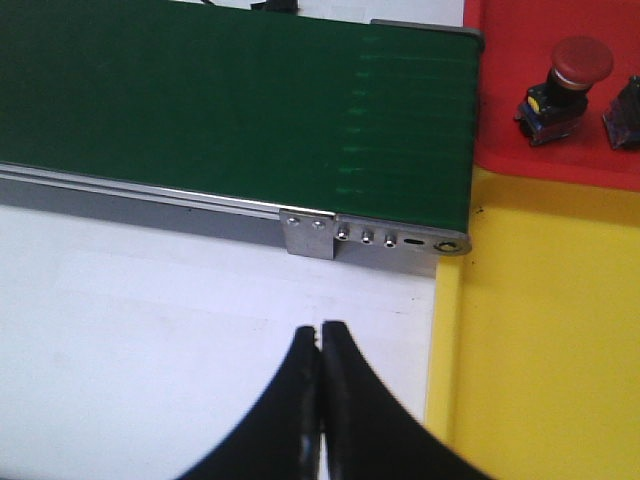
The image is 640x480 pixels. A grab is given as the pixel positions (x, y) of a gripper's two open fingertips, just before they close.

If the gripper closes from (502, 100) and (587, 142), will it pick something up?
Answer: No

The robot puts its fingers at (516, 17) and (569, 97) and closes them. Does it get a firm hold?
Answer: No

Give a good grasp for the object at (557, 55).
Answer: [[523, 70], [607, 107]]

